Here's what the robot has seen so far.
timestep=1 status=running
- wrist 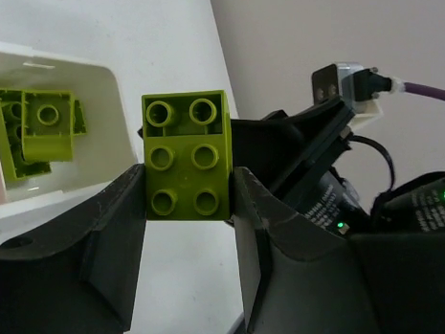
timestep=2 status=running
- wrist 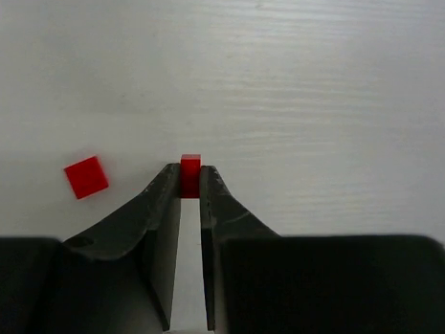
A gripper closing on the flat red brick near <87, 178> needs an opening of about 1.7 cm.
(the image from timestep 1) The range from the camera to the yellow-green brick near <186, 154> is 14.1 cm.
